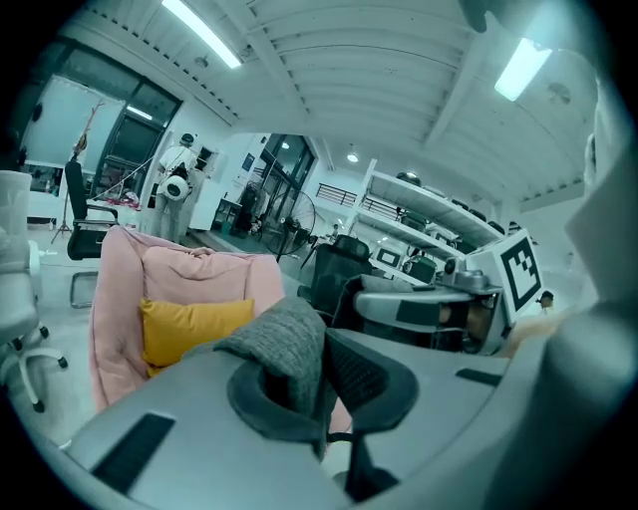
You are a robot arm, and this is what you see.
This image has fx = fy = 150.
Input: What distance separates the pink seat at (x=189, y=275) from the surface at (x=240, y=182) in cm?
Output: The straight-line distance between the pink seat at (x=189, y=275) and the surface at (x=240, y=182) is 418 cm.
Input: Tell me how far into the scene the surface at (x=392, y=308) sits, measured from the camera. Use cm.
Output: The distance from the camera to the surface at (x=392, y=308) is 12 cm.
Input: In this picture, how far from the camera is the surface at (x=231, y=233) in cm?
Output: The depth of the surface at (x=231, y=233) is 362 cm.
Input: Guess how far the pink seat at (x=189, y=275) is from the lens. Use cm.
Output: Judging by eye, the pink seat at (x=189, y=275) is 39 cm from the camera.
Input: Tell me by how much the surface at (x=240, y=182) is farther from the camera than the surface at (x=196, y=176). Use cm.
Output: Taking the surface at (x=196, y=176) as the reference, the surface at (x=240, y=182) is farther away by 147 cm.
